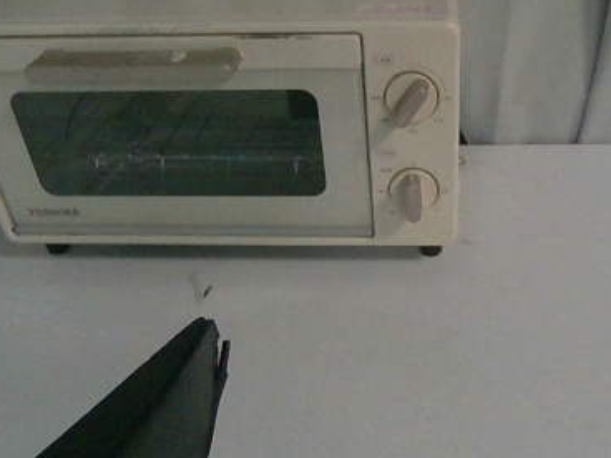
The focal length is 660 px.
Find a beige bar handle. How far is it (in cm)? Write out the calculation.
Location: (160, 67)
Edge pixels: (27, 67), (236, 67)
Size in the image = 236 - 27 = 209 px
Actual size ≈ 12.5 cm
Distance = focal length × actual size / size in the image = 660 × 12.5 / 209 = 39.5 cm
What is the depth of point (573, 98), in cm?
59.5
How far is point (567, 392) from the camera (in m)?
0.42
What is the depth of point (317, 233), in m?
0.47
